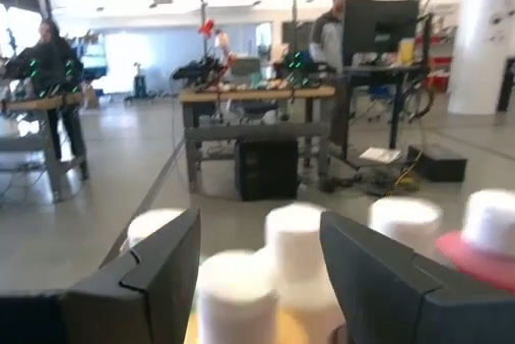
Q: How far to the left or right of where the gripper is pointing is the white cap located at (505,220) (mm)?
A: right: 112
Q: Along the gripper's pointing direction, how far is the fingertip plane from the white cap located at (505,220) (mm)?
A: 32
